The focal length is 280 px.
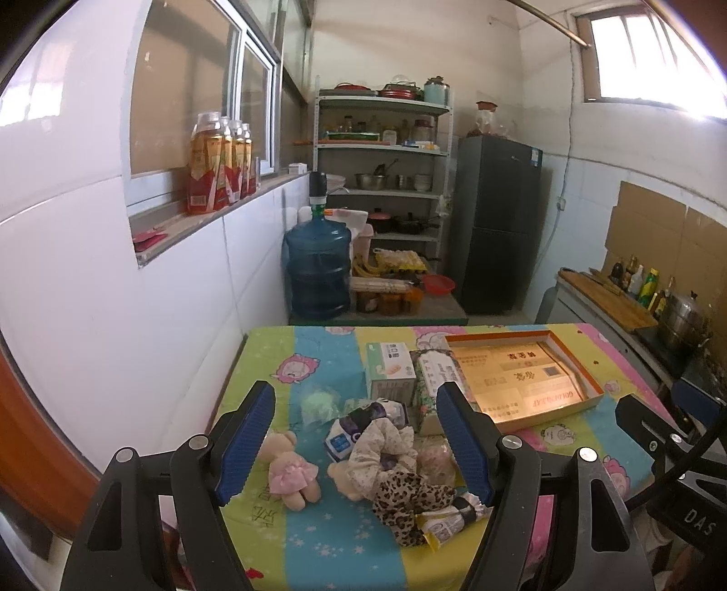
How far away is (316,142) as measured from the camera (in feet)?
5.50

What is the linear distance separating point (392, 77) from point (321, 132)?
780mm

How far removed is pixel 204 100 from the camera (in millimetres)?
457

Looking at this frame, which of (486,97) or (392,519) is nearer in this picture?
(392,519)

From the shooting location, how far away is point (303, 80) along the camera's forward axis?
1648mm

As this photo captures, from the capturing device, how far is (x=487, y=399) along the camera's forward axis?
42.5cm

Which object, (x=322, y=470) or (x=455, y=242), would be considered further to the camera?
(x=455, y=242)

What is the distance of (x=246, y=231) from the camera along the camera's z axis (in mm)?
610

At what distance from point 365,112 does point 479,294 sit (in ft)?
5.83

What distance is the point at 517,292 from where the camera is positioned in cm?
222.3

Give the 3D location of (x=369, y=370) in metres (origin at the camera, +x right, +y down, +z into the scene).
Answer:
(0.016, 0.088, 0.414)

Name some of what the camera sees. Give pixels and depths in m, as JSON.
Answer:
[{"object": "leopard-print scrunchie", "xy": [409, 503], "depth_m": 0.252}, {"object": "open shallow gold box", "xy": [522, 382], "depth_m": 0.454}, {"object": "pink skirt", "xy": [291, 473], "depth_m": 0.289}, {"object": "pale floral cloth", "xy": [381, 447], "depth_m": 0.307}]

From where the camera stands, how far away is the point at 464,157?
189.2 centimetres

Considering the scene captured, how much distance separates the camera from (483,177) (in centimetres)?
171.2

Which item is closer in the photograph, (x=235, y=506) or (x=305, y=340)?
(x=235, y=506)

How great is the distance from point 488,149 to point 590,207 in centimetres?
85.4

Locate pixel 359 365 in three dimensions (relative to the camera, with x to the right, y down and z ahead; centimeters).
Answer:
(0.1, 9.9, 51.2)

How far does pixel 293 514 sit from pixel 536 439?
0.37m
